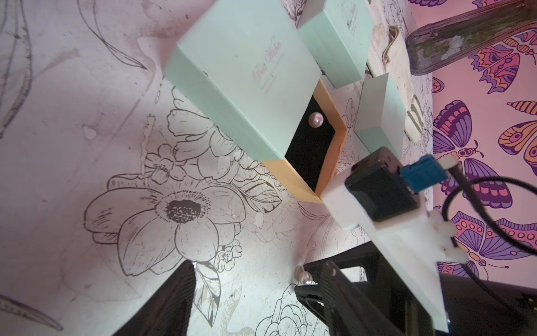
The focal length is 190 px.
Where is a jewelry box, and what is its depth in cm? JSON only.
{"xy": [241, 72], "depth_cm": 11.9}
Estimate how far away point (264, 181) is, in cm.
17.5
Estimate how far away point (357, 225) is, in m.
0.120
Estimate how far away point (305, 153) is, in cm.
18.0
